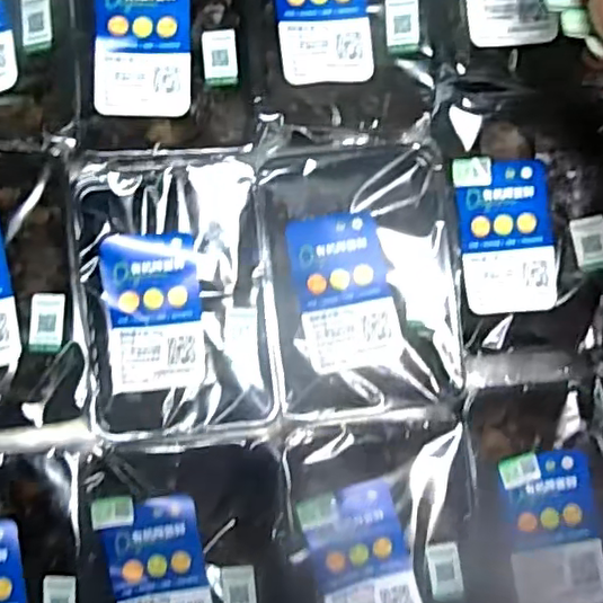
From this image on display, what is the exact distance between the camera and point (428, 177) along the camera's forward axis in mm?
456

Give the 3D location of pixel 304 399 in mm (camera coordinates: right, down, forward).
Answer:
(1, 63, 425)

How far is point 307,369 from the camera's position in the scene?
0.427 meters

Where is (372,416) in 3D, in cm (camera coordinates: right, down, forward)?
(4.4, 7.4, 43.1)

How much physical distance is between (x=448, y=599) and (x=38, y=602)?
255 millimetres

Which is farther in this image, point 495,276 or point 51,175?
point 495,276

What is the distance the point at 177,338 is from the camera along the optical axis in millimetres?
420

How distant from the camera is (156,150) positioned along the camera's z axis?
16.82 inches

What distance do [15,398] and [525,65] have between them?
0.400m

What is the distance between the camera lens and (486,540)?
43.1 centimetres

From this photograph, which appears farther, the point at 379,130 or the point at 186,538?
the point at 379,130

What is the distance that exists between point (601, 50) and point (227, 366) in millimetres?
273

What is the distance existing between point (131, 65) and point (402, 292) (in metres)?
0.227

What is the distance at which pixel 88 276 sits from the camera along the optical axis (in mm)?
412

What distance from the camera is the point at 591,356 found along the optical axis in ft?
1.527

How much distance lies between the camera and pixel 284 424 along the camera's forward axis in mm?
421

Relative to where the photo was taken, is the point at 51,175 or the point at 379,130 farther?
the point at 379,130

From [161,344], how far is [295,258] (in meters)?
0.102

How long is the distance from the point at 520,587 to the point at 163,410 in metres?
0.250

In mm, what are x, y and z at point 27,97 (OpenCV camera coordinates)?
(-175, -130, 422)

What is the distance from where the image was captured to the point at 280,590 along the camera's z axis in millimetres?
404
